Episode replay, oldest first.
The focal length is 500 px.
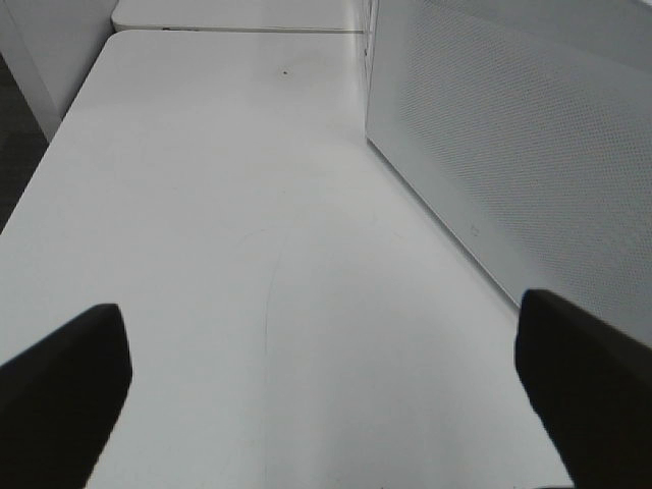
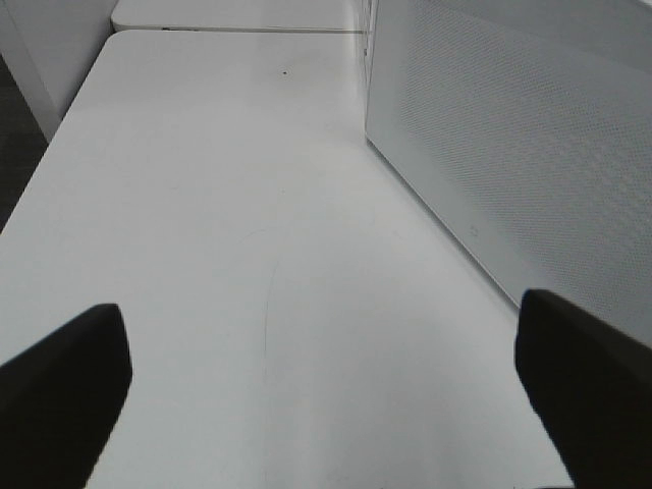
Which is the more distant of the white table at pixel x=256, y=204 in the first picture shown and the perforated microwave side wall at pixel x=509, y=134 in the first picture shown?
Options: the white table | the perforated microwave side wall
the white table
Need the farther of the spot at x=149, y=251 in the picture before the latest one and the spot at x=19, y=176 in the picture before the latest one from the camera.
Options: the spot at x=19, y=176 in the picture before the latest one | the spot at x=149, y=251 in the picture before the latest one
the spot at x=19, y=176 in the picture before the latest one
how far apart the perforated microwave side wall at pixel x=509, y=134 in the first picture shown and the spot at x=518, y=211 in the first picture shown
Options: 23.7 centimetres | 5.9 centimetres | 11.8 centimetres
5.9 centimetres
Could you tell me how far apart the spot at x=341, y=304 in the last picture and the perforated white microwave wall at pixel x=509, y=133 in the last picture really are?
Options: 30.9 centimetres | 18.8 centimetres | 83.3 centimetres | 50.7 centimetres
18.8 centimetres
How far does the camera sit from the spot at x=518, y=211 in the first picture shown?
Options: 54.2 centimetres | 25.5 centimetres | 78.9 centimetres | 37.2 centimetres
37.2 centimetres
